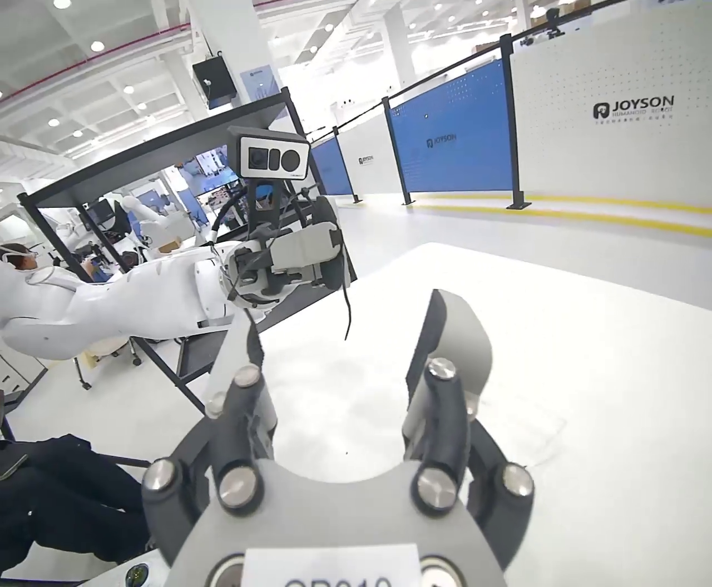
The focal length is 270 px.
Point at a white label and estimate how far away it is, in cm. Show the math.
Position in the image: (391, 565)
Endpoints: (244, 565), (419, 565)
Span in pixels = 419 - 244 = 175 px
Physical span ≈ 3.2 cm
Distance from the camera = focal length · physical span / span in pixels = 270 · 3.2 / 175 = 4.9 cm
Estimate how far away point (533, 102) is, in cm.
156.7
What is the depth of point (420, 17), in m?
3.950
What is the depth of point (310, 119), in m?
4.177
